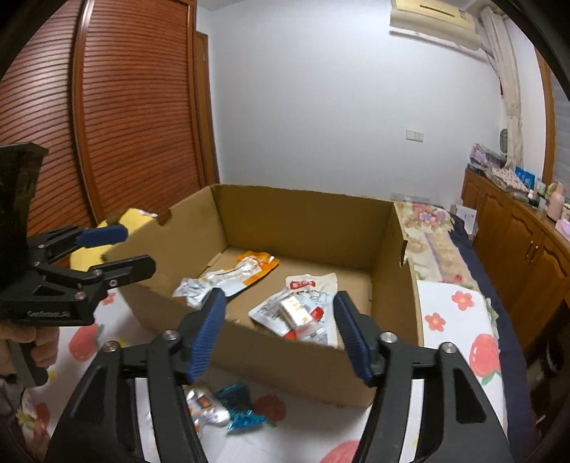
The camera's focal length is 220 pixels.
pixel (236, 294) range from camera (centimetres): 31
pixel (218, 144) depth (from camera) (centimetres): 214
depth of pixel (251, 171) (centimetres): 219
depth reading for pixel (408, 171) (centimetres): 168
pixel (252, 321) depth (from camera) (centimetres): 26
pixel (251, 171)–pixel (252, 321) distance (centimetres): 210
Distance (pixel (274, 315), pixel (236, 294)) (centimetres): 9
